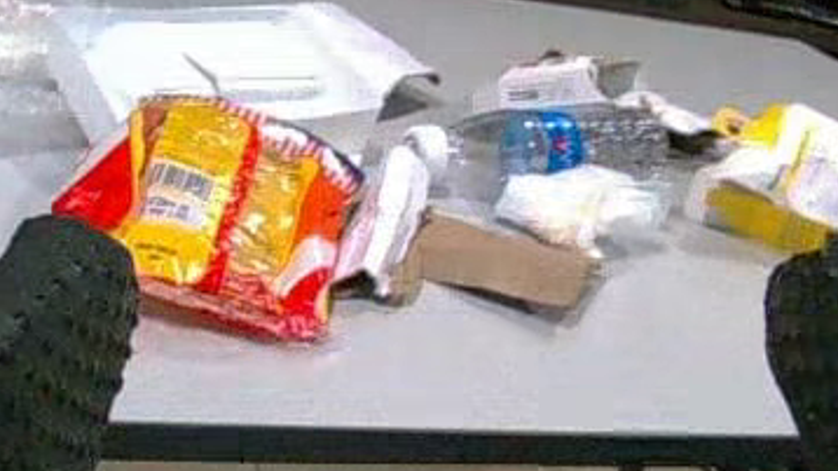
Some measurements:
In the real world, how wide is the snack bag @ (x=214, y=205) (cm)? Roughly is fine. around 11 cm
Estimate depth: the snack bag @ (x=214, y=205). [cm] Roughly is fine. around 37 cm
